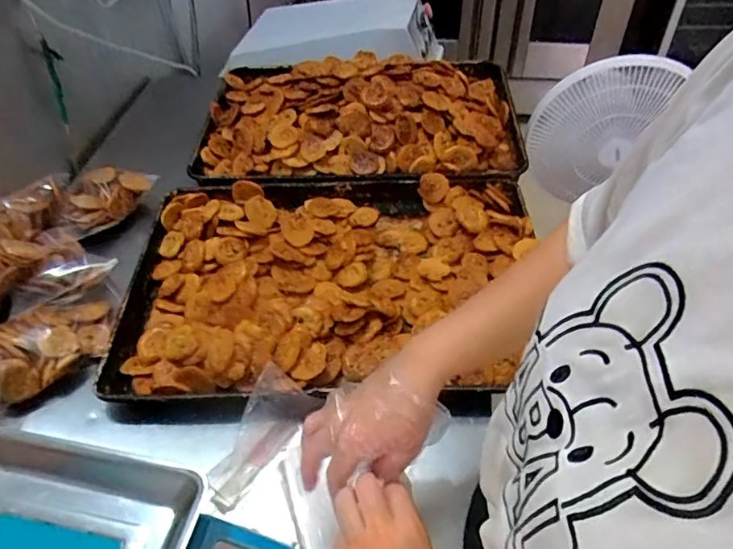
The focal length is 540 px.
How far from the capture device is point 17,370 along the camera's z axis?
68.1 cm

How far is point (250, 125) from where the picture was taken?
3.298 feet

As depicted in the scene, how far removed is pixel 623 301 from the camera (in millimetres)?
261

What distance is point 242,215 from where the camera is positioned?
0.902 m

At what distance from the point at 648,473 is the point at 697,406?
3.3 cm

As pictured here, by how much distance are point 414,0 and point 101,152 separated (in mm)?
872

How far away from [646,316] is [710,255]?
0.037 metres

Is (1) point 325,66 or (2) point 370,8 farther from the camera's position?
(2) point 370,8

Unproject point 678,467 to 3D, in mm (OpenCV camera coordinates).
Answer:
(118, 73, 203)

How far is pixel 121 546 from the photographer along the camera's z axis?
19.08 inches

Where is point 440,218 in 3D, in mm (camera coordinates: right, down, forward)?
(119, -91, 871)

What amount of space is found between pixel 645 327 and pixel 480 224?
61.0cm

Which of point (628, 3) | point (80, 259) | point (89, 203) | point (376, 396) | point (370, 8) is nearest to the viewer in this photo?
point (376, 396)

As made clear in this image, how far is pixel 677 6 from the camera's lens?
208.6cm

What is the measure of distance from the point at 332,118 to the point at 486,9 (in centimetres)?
145.1

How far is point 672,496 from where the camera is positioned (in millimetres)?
199

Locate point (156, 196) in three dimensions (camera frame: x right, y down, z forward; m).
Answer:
(-0.376, -0.141, 0.964)

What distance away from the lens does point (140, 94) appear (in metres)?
1.258

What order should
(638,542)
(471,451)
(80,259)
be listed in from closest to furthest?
(638,542) < (471,451) < (80,259)

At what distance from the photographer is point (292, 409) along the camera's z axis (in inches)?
26.32

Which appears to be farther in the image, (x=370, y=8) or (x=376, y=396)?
(x=370, y=8)

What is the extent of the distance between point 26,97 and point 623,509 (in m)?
1.188

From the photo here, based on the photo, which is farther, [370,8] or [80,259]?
[370,8]
